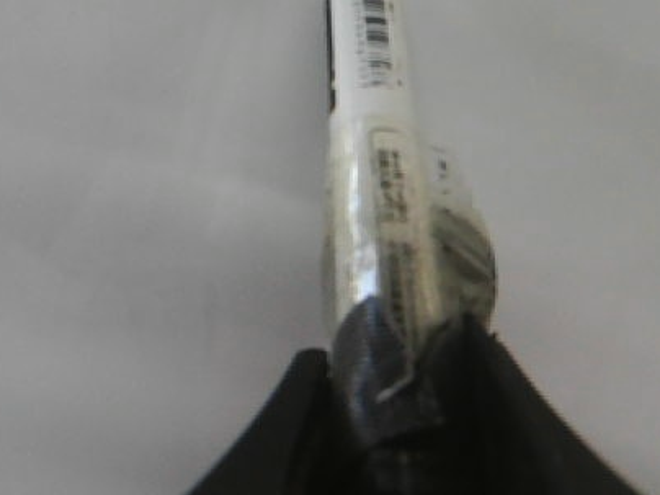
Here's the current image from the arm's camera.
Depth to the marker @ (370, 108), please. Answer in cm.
about 13.0 centimeters
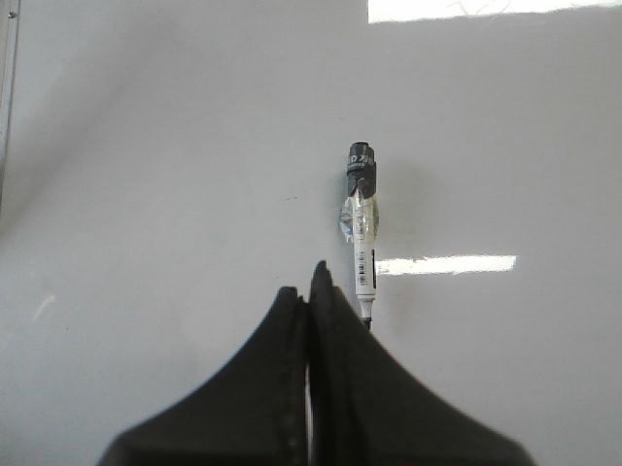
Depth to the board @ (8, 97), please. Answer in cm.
about 38.6 centimeters
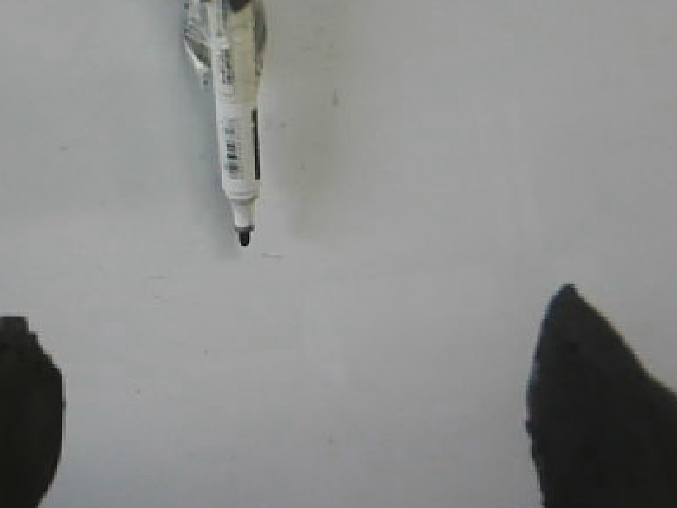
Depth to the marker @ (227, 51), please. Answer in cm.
about 27.5 centimeters
